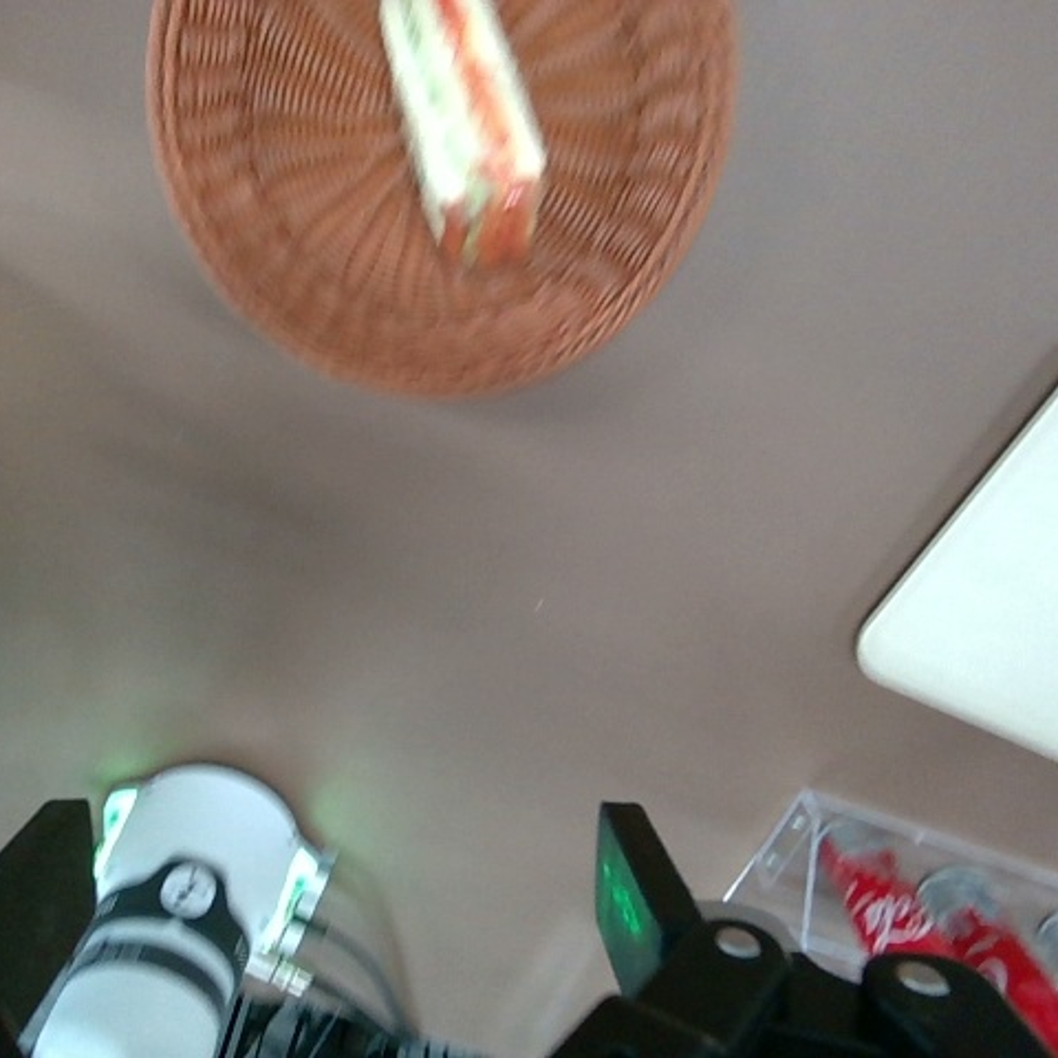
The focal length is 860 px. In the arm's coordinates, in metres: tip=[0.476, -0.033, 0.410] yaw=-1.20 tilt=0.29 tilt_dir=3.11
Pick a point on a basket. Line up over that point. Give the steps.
Basket: at (278, 199)
Spot straight below the gripper: (459, 371)
Offset right in the image ~ -0.106 m
Offset up in the image ~ 0.091 m
Image right, in the arm's axes = (cos(yaw), sin(yaw)) = (cos(-1.20), sin(-1.20)) = (0.362, -0.932)
Image up, in the arm's axes = (-sin(yaw), cos(yaw)) = (0.932, 0.362)
Move = offset right * image right + offset up * image up = -0.106 * (0.362, -0.932) + 0.091 * (0.932, 0.362) = (0.046, 0.132) m
Goal = tip + move = (0.476, -0.033) + (0.046, 0.132) = (0.522, 0.099) m
Length of the move = sqrt(0.046**2 + 0.132**2) = 0.140 m
Lined up already (within 0.02 m)? 0.140 >= 0.02, so no
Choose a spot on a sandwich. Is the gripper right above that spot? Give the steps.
Sandwich: at (461, 122)
Spot straight below the gripper: (459, 371)
Offset right in the image ~ 0.004 m
Offset up in the image ~ 0.126 m
Image right, in the arm's axes = (cos(yaw), sin(yaw)) = (cos(-1.20), sin(-1.20)) = (0.362, -0.932)
Image up, in the arm's axes = (-sin(yaw), cos(yaw)) = (0.932, 0.362)
Move = offset right * image right + offset up * image up = 0.004 * (0.362, -0.932) + 0.126 * (0.932, 0.362) = (0.119, 0.042) m
Goal = tip + move = (0.476, -0.033) + (0.119, 0.042) = (0.595, 0.009) m
Length of the move = sqrt(0.119**2 + 0.042**2) = 0.126 m
Lined up (within 0.02 m)? 0.126 >= 0.02, so no
